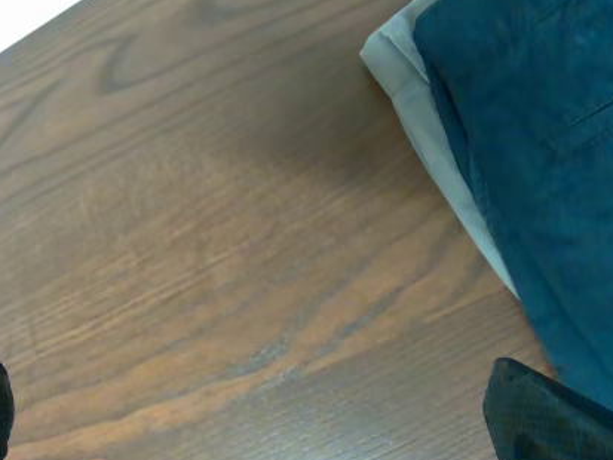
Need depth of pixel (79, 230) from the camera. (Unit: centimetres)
About 33.4 centimetres.

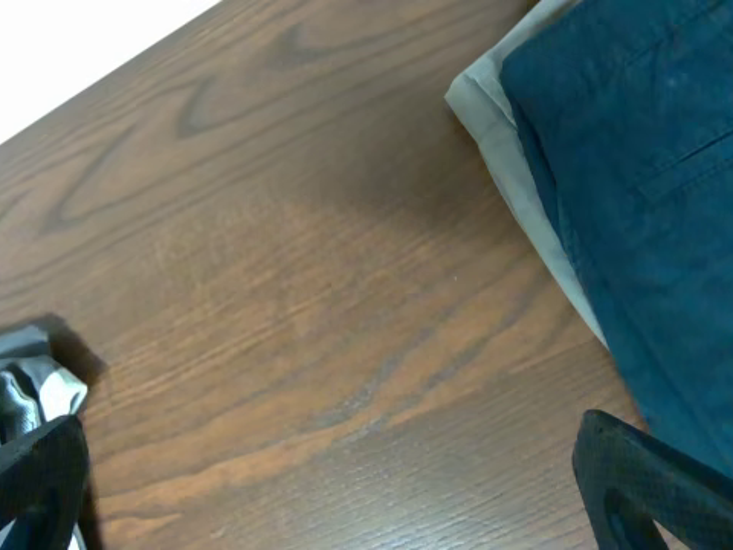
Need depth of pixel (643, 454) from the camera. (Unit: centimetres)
About 7.8 centimetres.

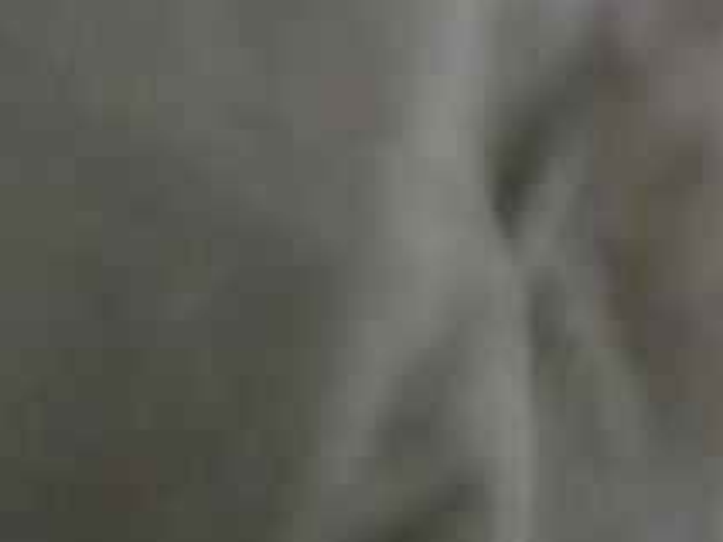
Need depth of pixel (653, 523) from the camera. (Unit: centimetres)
About 11.8 centimetres.

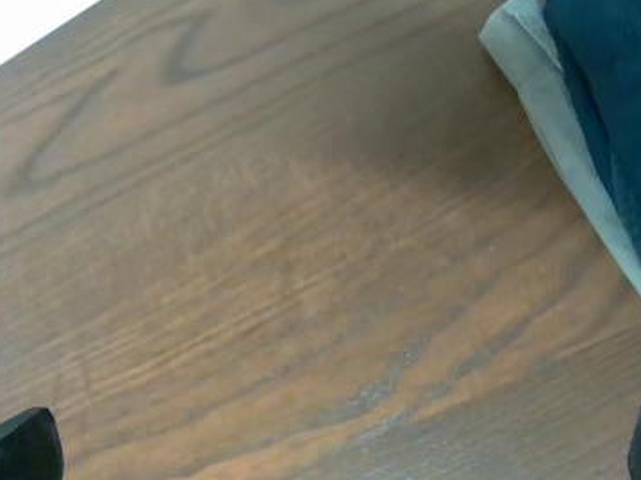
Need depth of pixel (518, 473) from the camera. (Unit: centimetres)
About 25.6 centimetres.

